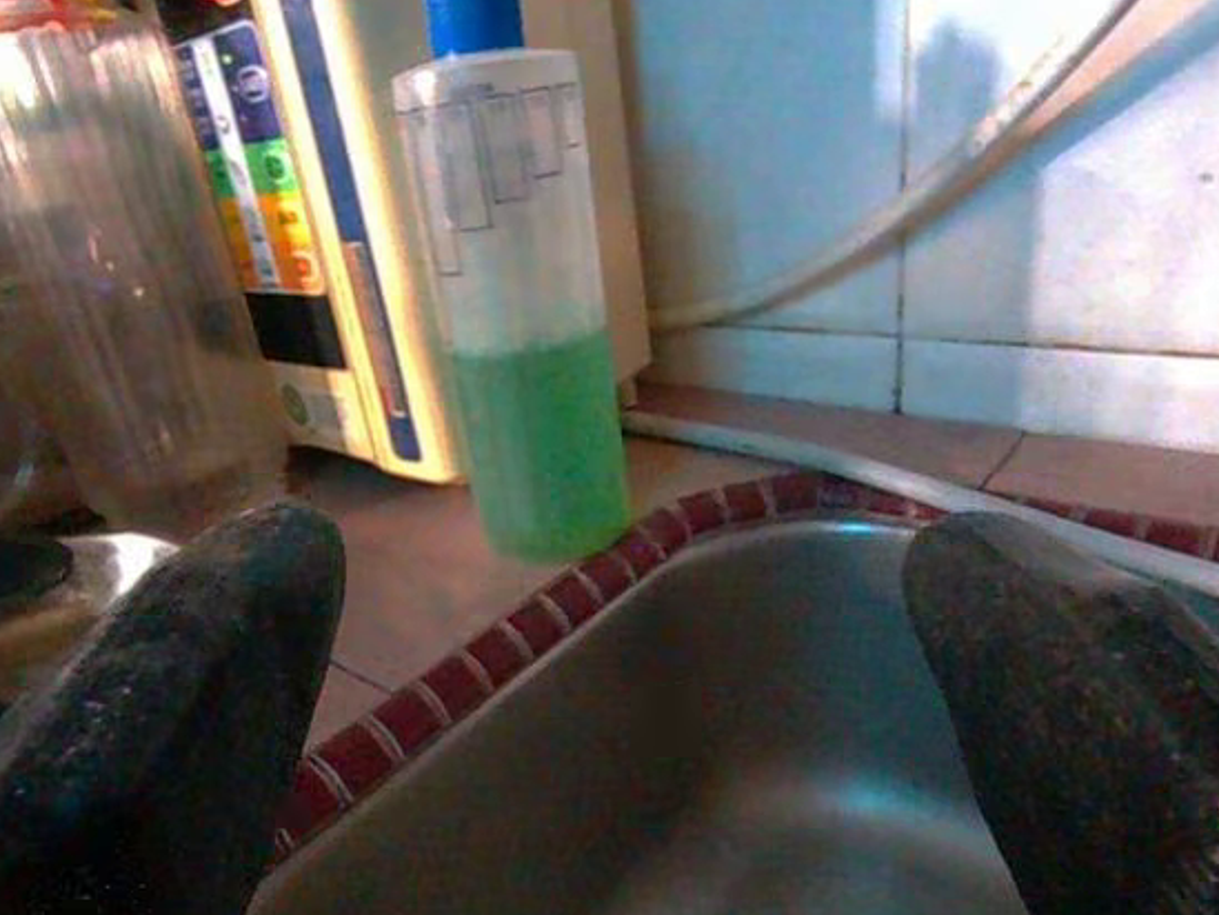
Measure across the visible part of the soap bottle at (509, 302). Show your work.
Real size ≈ 6.1 cm
Endpoints: (432, 311), (604, 292)
Size in pixels = √((604 - 432)² + (311 - 292)²) = 173 px
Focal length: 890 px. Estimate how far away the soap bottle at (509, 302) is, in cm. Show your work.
Distance = focal length · real size / size in pixels = 890 · 6.1 / 173 = 31.4 cm
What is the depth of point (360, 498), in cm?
41.4
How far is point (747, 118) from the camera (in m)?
0.413
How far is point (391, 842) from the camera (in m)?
0.262
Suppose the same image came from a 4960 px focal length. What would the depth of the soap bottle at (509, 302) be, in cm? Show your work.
Distance = focal length · real size / size in pixels = 4960 · 6.1 / 173 = 174.9 cm
